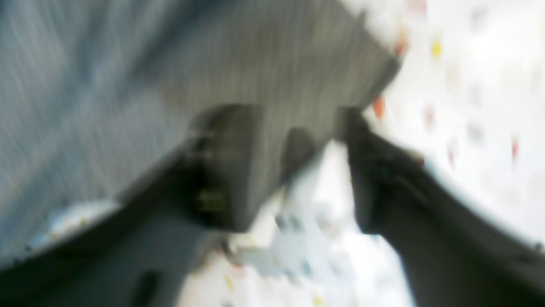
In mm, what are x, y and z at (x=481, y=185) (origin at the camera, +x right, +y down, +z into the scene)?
(118, 18, 154)

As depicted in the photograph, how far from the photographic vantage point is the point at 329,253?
0.181 metres

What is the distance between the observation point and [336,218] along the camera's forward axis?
0.580ft

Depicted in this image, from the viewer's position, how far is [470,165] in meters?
0.154

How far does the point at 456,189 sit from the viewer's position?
15.8 centimetres

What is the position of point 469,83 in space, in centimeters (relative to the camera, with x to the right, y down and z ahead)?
(10.7, -3.8, 15.0)

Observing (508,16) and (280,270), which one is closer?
(508,16)

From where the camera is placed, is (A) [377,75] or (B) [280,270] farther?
(B) [280,270]

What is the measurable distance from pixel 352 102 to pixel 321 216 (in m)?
0.073

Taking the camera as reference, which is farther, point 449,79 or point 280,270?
point 280,270

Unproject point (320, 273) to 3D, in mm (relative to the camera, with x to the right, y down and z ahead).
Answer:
(31, 76, 184)

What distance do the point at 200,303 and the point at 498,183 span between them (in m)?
0.203

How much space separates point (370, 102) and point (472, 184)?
75 mm

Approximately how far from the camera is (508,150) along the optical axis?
0.149 metres

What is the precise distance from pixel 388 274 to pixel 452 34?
0.143m

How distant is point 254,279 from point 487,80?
0.183m

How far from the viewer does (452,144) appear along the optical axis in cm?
15.6

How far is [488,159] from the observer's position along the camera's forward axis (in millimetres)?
152

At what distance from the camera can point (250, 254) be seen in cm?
19.3

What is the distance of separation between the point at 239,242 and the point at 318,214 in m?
0.056

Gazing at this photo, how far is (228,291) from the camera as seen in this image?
200 mm
